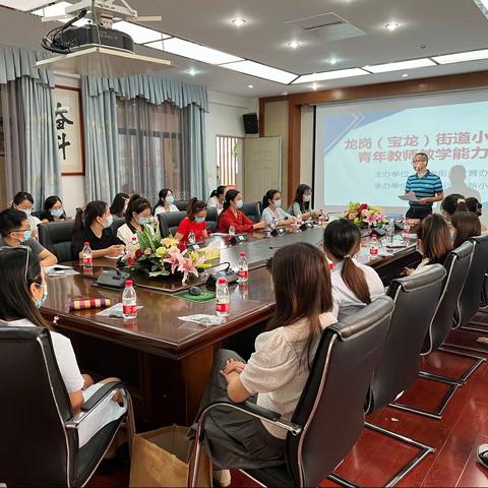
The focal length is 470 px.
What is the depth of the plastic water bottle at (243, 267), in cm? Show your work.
Edges: (243, 251), (242, 283)
True size ~ 17.7 cm
Apparent size = sqrt((243 - 242)**2 + (283 - 251)**2) = 32 px
Distance from the camera = focal length * true size / apparent size = 470 * 17.7 / 32 = 260.0 cm
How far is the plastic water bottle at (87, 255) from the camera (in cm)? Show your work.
Edges: (86, 241), (87, 267)
True size ~ 16.4 cm
Apparent size = sqrt((87 - 86)**2 + (267 - 241)**2) = 26 px
Distance from the camera = focal length * true size / apparent size = 470 * 16.4 / 26 = 296.5 cm
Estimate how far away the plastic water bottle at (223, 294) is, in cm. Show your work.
Edges: (222, 272), (222, 316)
True size ~ 18.9 cm
Apparent size = 316 - 272 = 44 px
Distance from the camera = focal length * true size / apparent size = 470 * 18.9 / 44 = 201.9 cm
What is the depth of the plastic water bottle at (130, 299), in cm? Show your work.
Edges: (129, 279), (130, 318)
True size ~ 16.4 cm
Apparent size = sqrt((130 - 129)**2 + (318 - 279)**2) = 39 px
Distance from the camera = focal length * true size / apparent size = 470 * 16.4 / 39 = 197.6 cm
